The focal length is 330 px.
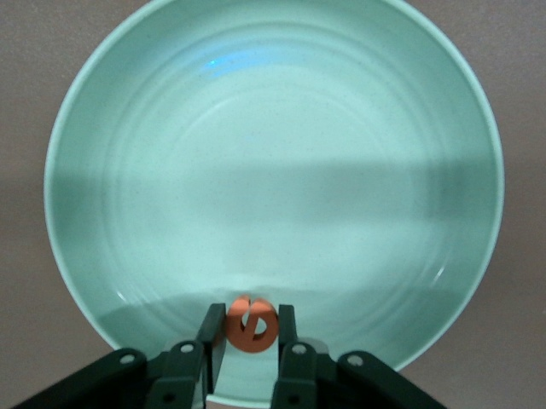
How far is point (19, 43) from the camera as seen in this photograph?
14.2cm

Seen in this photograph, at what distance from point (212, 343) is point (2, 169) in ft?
0.426

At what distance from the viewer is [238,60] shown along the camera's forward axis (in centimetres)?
14.4

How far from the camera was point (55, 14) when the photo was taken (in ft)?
0.459

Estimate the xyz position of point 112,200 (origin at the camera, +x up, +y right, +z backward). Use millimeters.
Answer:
(2, -77, -155)

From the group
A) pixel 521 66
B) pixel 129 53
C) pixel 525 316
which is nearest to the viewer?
pixel 129 53

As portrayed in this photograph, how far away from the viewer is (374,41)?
13.7 cm

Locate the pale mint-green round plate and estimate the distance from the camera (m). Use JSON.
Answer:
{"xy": [128, 213], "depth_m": 0.160}

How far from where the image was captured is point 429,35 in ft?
0.413

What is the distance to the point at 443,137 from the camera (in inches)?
5.92

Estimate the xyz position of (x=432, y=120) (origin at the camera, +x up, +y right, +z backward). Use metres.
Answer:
(0.039, 0.072, -0.149)

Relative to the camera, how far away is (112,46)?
0.399 ft

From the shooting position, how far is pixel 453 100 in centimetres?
13.9

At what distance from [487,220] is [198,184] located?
135 mm

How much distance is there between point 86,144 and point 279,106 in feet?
0.280

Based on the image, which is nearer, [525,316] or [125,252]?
[125,252]

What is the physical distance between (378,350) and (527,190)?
115 mm

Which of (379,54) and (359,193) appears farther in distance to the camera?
(359,193)
